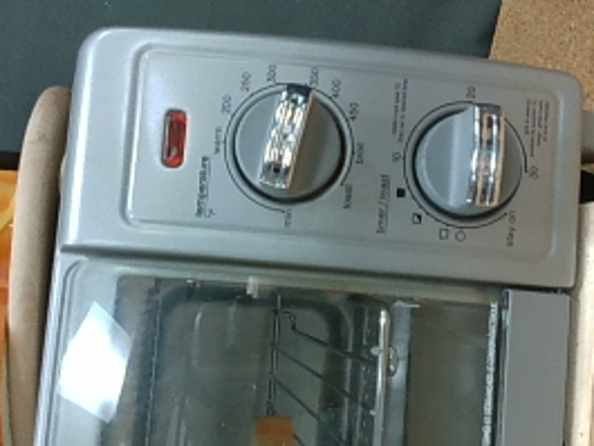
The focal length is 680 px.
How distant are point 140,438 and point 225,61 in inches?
5.18

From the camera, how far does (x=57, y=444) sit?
23.2 centimetres

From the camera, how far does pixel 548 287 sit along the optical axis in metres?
0.241

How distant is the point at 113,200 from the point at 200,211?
0.098 feet

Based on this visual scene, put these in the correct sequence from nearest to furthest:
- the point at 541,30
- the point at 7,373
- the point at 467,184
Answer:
the point at 467,184
the point at 7,373
the point at 541,30

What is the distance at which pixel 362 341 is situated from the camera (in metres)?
0.241

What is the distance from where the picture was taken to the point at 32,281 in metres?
0.278

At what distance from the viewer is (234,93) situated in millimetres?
233

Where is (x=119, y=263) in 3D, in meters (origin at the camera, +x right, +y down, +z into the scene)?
(-0.060, 0.014, 0.234)

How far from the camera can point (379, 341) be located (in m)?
0.237

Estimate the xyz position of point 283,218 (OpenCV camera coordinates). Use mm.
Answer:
(-5, -2, 230)

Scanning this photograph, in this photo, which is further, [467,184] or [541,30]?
[541,30]

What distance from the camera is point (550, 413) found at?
23.7cm

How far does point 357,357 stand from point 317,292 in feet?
0.096

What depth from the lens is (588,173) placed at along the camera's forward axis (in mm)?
343

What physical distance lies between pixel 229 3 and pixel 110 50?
284 mm

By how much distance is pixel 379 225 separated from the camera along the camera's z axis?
23.1 centimetres

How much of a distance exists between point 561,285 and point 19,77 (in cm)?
40.3

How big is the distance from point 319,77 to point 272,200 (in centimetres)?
4.5

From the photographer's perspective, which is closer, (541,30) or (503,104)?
(503,104)

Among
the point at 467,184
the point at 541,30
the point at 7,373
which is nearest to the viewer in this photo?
the point at 467,184

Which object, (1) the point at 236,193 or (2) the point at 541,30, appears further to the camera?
(2) the point at 541,30

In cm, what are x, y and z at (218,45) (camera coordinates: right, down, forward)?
(-2.7, -6.0, 23.6)
